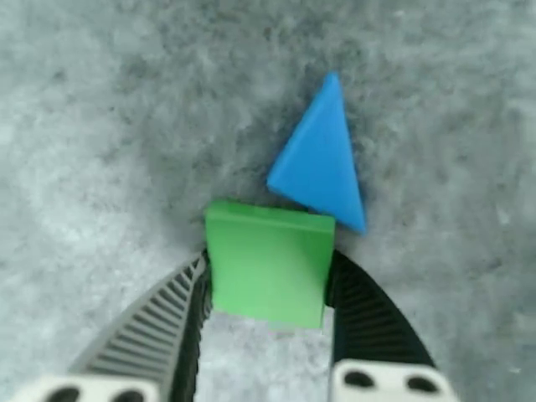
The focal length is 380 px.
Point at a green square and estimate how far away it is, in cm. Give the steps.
Pixel: (270, 253)
Endpoints: (209, 255), (328, 273)
Size in the image = √((328 − 209)² + (273 − 255)²) = 120 px
True size ≈ 3.7 cm
Depth = focal length × true size ÷ size in the image = 380 × 3.7 ÷ 120 = 11.7 cm
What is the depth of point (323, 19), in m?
0.097
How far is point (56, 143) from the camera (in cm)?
11.1
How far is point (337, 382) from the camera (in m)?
0.071
